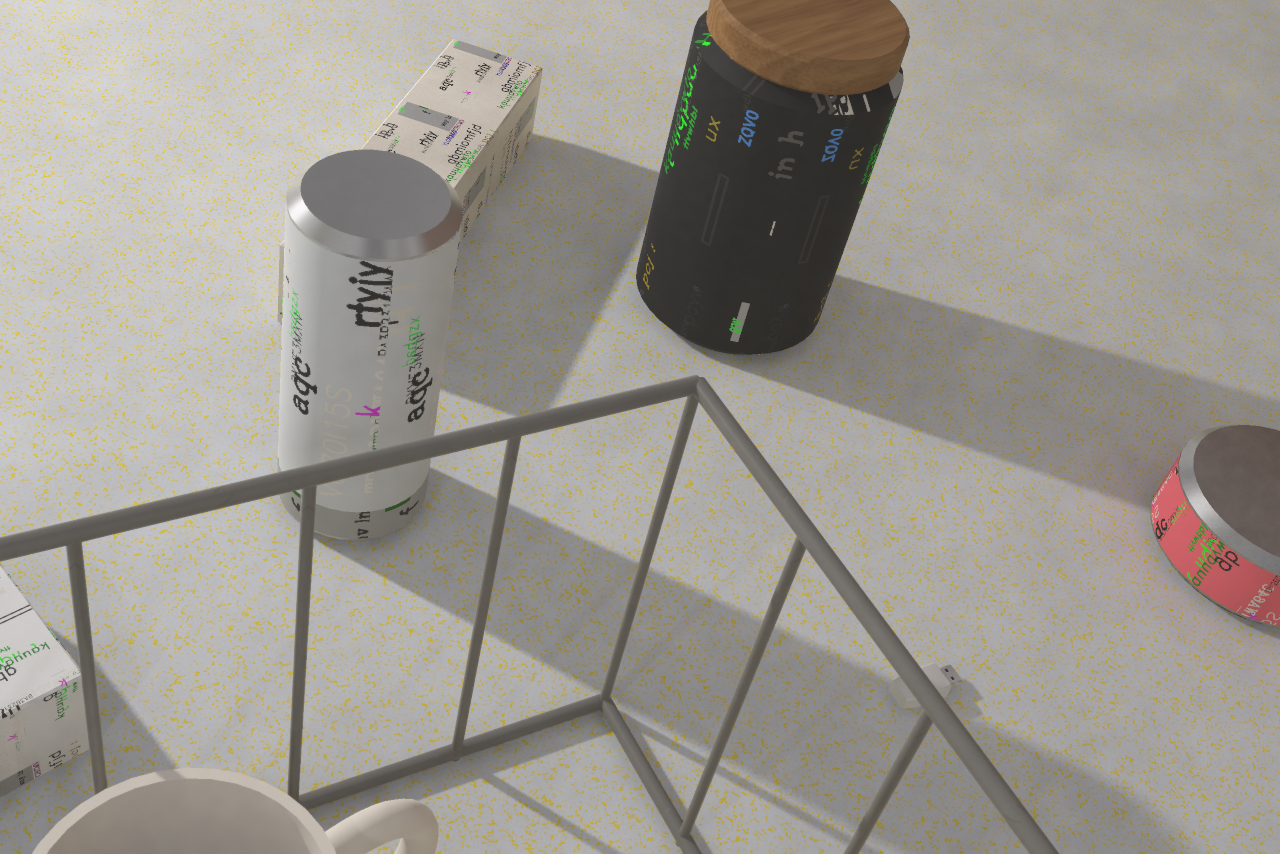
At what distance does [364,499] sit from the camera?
509 mm

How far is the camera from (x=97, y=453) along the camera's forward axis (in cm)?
53.4

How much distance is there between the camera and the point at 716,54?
22.02 inches

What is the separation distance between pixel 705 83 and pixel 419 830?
0.305 meters

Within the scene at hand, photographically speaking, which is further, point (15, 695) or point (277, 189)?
point (277, 189)

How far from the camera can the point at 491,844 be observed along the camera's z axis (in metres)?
0.454

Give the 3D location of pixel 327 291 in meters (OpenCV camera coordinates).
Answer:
(-0.093, -0.040, 0.447)

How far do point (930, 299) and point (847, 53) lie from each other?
0.585 feet

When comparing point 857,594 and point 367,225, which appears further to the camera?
point 367,225

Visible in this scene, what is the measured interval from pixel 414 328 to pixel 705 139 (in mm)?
167

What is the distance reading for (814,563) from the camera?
562 millimetres

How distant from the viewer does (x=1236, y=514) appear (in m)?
0.573

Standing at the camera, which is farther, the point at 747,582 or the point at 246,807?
the point at 747,582

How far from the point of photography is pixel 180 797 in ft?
1.205

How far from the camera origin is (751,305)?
2.009 ft

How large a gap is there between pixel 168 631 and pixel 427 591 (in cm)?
8.6

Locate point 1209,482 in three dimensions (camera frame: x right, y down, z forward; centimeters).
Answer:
(22.2, 2.2, 58.4)
